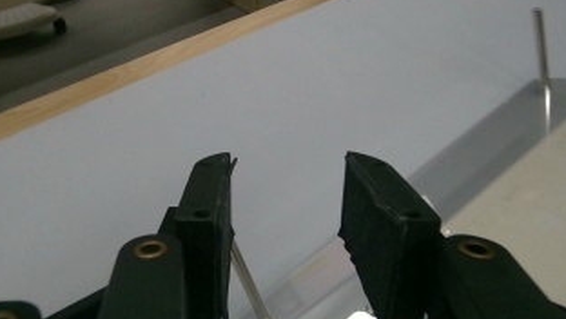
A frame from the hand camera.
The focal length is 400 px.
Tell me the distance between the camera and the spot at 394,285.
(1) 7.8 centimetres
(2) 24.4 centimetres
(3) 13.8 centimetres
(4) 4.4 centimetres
1
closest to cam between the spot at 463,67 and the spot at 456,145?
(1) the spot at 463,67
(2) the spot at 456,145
2
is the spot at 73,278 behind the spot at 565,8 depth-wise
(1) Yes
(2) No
2
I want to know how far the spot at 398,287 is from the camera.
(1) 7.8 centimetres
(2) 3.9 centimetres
1
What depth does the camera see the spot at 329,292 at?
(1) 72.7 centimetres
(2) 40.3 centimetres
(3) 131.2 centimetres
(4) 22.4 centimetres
4
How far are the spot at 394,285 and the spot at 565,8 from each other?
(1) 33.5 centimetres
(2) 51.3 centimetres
2
